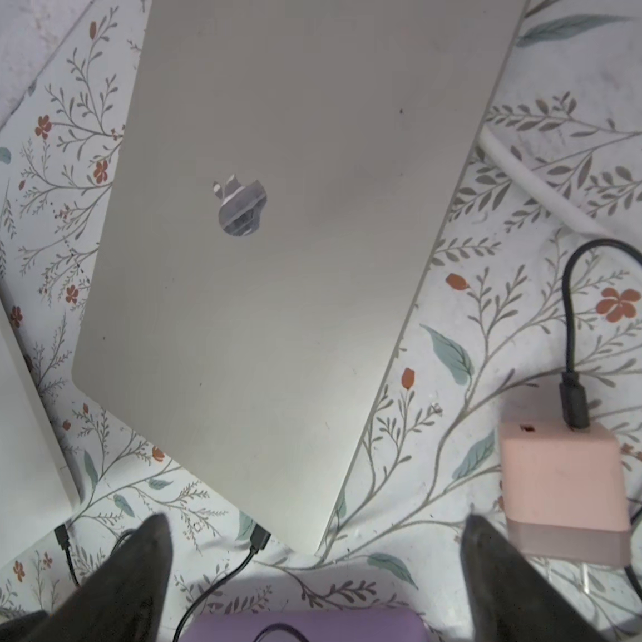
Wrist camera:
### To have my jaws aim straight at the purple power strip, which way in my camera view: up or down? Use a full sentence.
Going by the hand-eye camera, the hand must shift toward the purple power strip down.

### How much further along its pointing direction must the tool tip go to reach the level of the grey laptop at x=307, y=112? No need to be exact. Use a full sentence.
Counting only the direction the gripper points, the grey laptop is ahead of the jaw tips by 15 cm.

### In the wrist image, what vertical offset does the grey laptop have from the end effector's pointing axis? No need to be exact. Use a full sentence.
Seen from the wrist camera, the grey laptop sits off the gripper axis vertically, at 9 cm up.

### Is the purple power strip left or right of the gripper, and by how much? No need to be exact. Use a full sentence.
Laterally, the purple power strip lies away from the gripper tips by 2 cm right.

